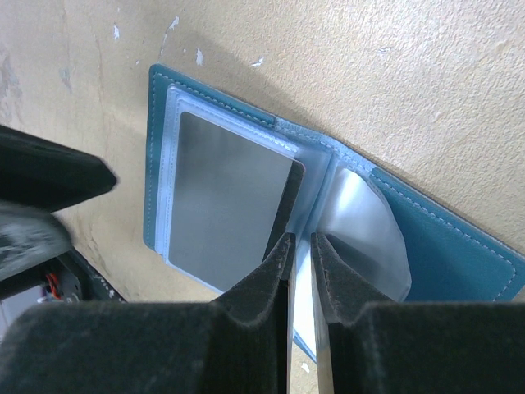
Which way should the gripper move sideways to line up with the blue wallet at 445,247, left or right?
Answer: Right.
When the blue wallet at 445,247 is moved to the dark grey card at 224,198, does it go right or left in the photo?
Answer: Left.
